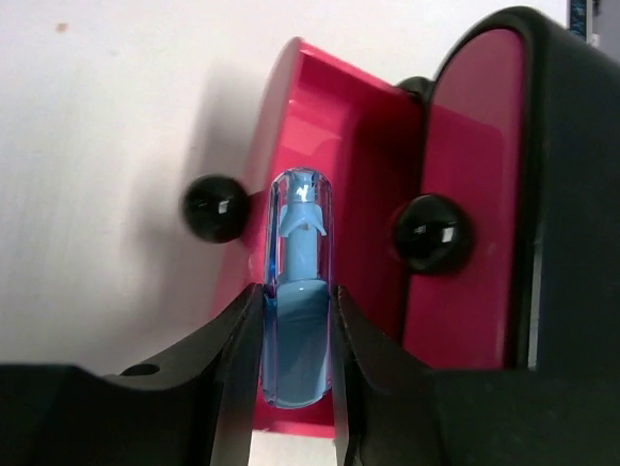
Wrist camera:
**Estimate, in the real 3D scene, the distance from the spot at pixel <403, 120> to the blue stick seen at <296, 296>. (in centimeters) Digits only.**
12.8

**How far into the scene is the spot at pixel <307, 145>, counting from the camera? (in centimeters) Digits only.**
21.6

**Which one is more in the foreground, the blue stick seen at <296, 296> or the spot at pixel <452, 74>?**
blue stick seen at <296, 296>

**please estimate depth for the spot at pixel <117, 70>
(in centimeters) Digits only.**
26.4

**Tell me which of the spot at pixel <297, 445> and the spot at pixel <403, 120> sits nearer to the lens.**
spot at pixel <403, 120>

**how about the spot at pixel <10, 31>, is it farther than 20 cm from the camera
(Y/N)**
Y

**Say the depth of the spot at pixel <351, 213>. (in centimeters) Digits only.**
22.0

